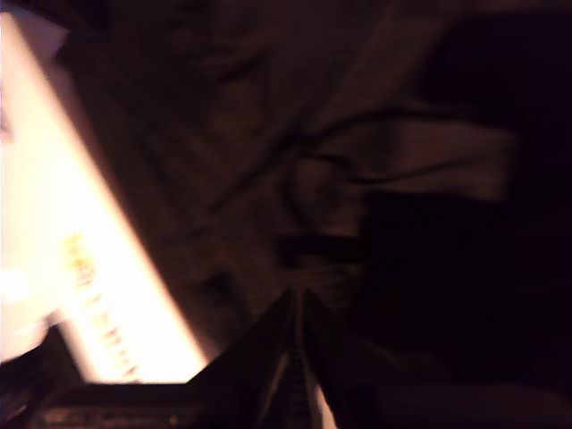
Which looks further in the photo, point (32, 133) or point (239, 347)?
point (32, 133)

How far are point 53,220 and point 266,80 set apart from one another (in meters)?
0.28

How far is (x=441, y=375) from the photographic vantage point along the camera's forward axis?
17.1cm

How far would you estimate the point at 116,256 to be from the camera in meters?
0.33

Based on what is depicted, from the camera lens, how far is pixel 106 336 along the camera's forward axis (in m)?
0.34

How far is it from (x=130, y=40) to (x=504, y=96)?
25.3cm

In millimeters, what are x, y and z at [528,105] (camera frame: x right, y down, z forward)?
(85, -39, 147)

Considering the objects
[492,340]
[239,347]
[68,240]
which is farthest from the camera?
[68,240]

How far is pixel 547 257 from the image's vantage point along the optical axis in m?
0.15

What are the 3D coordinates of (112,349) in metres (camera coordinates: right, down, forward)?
(-0.145, 0.110, 0.330)

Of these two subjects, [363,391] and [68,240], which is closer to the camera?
[363,391]

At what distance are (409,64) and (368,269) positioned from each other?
3.63 inches

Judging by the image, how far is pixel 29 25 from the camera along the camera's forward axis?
386 mm

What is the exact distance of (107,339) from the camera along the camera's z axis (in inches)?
13.20

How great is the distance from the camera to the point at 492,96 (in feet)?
0.50

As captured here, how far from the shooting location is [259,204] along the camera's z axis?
0.755 ft

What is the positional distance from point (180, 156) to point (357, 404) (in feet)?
0.76

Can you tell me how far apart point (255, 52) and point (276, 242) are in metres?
0.10

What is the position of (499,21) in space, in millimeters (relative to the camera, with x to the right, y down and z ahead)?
(76, -71, 149)

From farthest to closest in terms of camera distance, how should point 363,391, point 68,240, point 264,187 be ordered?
point 68,240 > point 264,187 > point 363,391

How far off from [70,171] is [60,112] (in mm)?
58

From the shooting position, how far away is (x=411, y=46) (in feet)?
0.56

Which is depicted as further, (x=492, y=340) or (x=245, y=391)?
(x=492, y=340)
